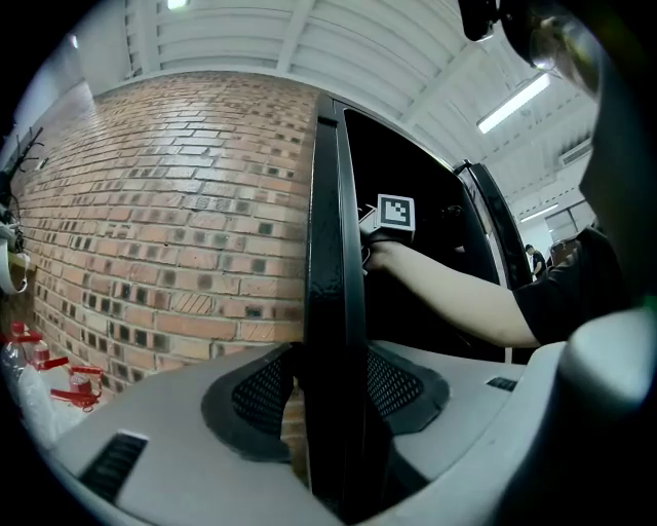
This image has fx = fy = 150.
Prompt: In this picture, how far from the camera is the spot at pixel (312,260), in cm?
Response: I'd say 9.8 centimeters.

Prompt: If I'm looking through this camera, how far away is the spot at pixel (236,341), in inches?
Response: Around 13.2 inches.

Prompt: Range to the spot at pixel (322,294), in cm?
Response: Roughly 9.5 centimeters from the viewpoint.

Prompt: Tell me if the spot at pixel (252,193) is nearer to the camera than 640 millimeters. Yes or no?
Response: yes

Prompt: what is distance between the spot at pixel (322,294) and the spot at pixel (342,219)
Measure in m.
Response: They're about 0.053 meters apart.

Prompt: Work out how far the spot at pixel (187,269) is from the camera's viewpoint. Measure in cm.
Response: Roughly 32.9 centimeters.

